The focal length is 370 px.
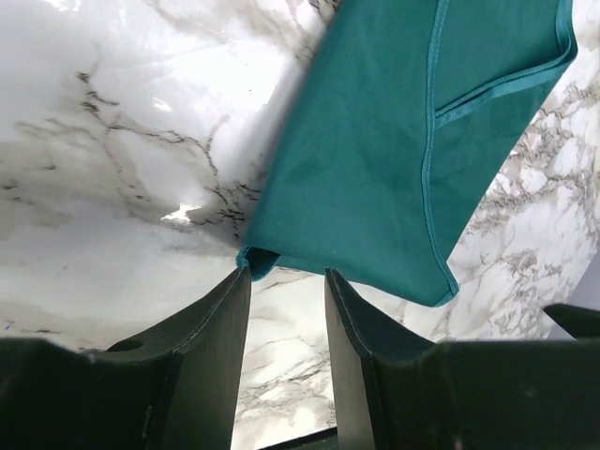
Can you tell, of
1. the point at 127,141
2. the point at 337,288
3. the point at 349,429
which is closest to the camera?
the point at 349,429

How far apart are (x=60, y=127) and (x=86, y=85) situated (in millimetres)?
18

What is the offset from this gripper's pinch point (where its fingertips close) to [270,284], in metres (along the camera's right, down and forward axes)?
(-0.013, 0.015, 0.073)

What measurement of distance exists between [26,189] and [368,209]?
17.8 centimetres

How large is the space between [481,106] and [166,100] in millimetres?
227

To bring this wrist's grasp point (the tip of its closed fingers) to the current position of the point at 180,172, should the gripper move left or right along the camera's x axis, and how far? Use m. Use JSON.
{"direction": "left", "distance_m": 0.048}

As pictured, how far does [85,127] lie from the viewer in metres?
0.135

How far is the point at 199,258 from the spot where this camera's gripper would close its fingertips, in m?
0.059

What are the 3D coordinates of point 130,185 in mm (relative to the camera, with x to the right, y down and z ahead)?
(-72, -19, 153)

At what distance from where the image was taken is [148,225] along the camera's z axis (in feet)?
0.538

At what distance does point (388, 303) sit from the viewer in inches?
12.28

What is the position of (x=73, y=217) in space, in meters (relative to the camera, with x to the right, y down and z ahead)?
(-0.091, -0.005, 0.145)

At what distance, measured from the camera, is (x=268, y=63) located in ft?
0.547

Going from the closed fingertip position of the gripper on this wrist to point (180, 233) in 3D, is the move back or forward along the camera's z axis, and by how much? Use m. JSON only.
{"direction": "forward", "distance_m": 0.026}

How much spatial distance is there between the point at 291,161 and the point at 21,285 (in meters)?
0.126

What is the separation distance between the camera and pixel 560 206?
470 millimetres

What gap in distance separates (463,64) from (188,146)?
19.3 centimetres

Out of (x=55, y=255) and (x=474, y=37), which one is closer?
(x=55, y=255)

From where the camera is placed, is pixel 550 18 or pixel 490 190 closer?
pixel 550 18

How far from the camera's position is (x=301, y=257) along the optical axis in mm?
207

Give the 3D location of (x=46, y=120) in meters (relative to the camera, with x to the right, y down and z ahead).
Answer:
(-0.090, -0.038, 0.127)

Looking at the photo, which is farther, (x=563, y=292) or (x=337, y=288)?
(x=563, y=292)

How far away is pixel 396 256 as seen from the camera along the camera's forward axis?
0.270 metres

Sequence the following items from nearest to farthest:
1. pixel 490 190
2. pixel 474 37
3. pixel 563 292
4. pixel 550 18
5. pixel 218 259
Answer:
pixel 218 259 < pixel 474 37 < pixel 550 18 < pixel 490 190 < pixel 563 292

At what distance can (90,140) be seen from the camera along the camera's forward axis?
13.8 centimetres

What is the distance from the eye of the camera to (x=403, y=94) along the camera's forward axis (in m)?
0.218

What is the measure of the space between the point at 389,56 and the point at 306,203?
9.3cm
